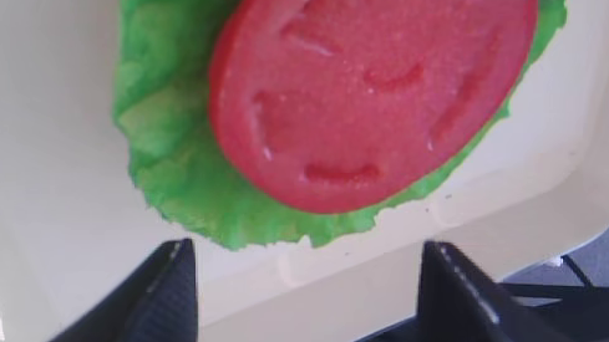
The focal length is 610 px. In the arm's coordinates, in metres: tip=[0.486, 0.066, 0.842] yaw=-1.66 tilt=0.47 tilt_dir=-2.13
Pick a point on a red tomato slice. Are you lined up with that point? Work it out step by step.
Red tomato slice: pixel (380, 35)
Going straight down, the gripper lands at: (258, 185)
Offset right in the picture: about 0.032 m
Offset up in the picture: about 0.031 m
Picture right, in the arm's axes = (cos(yaw), sin(yaw)) = (cos(-1.66), sin(-1.66)) = (-0.089, -0.996)
Picture up, in the arm's axes = (-sin(yaw), cos(yaw)) = (0.996, -0.089)
Move = offset right * picture right + offset up * picture up = 0.032 * (-0.089, -0.996) + 0.031 * (0.996, -0.089) = (0.028, -0.035) m
New position = tip + move = (0.486, 0.066) + (0.028, -0.035) = (0.514, 0.031) m
Distance to move = sqrt(0.028^2 + (-0.035)^2) = 0.045 m
Lined up (within 0.02 m)? 0.045 >= 0.02, so no
